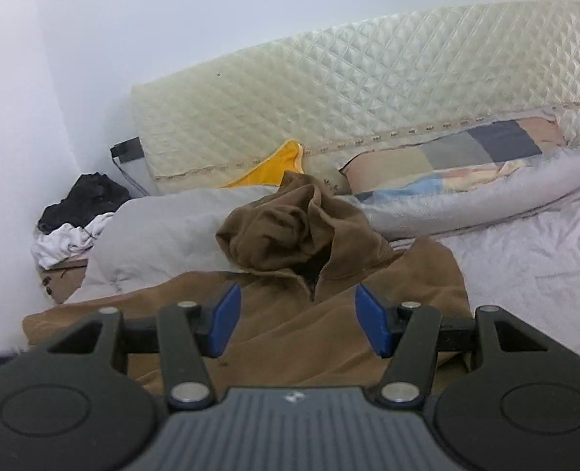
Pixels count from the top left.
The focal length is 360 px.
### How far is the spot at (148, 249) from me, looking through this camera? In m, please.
0.916 m or so.

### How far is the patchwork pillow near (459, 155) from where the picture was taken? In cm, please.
88.0 cm from the camera.

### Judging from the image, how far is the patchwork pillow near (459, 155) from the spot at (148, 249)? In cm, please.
I get 88.1 cm.

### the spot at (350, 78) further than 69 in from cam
no

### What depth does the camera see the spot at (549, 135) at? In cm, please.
It's 84.4 cm away.

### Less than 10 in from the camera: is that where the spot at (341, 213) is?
no

